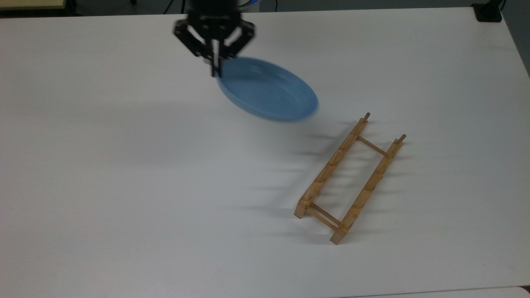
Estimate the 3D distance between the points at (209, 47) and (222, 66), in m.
0.047
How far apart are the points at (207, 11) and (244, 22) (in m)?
0.070
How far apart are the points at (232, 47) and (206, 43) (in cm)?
4.6
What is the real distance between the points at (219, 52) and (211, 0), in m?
0.101
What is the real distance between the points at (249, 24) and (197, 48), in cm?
9.0
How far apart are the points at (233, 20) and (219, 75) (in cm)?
10.6
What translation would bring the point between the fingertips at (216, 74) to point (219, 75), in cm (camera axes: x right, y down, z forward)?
0.6, 0.4, -1.1
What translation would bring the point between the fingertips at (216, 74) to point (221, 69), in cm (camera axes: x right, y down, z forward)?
1.1, -0.5, -1.7
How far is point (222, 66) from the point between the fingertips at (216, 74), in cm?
2.6
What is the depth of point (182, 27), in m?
0.567
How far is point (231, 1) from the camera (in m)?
0.516
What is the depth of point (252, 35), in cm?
57.3
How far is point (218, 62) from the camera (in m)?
0.609
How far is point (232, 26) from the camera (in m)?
0.561
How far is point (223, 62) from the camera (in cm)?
61.4
